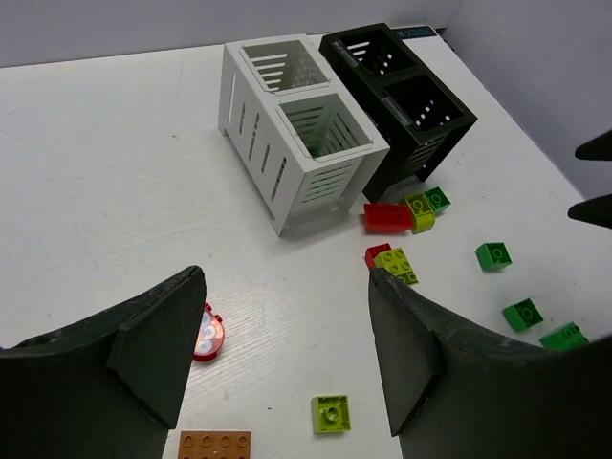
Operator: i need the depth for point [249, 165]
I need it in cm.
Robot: 47.0 cm
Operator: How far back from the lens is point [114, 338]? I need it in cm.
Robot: 7.8 cm
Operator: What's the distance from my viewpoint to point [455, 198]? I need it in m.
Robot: 0.559 m
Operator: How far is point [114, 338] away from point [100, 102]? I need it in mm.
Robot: 515 mm
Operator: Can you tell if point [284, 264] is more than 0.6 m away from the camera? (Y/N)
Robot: N
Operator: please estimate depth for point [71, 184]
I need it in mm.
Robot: 433 mm
